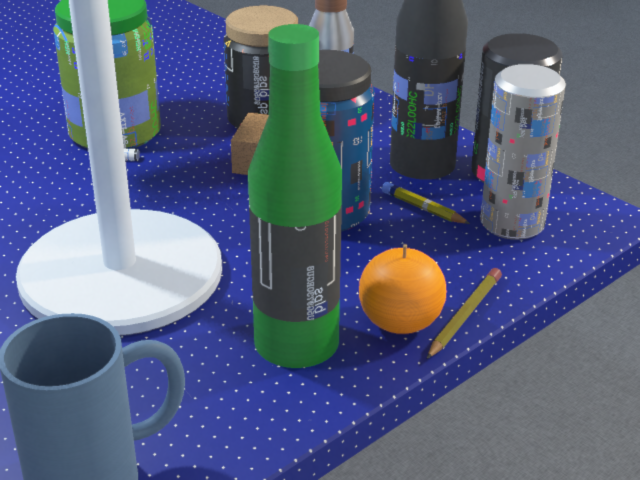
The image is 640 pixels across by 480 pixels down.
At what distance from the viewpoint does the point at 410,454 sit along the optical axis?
5.269 ft

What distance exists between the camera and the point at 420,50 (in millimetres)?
872

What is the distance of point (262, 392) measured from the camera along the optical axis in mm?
702

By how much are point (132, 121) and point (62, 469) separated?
447 mm

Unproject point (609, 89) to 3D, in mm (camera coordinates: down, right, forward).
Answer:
(-383, 736, 2683)

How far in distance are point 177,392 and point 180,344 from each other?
0.12m

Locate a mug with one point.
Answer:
(86, 409)

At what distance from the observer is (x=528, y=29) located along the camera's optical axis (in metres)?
3.01

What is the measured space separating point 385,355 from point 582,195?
284mm

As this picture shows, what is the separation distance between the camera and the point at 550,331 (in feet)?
6.10

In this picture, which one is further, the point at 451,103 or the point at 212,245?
the point at 451,103

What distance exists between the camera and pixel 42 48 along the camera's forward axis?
1176mm

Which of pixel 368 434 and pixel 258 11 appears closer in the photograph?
pixel 368 434

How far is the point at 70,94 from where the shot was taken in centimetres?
95.1

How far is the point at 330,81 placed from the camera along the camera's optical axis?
0.79 metres

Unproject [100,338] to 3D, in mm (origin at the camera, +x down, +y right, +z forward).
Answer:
(57, -126, 606)

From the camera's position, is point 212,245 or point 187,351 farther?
point 212,245

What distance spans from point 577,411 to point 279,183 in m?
1.17
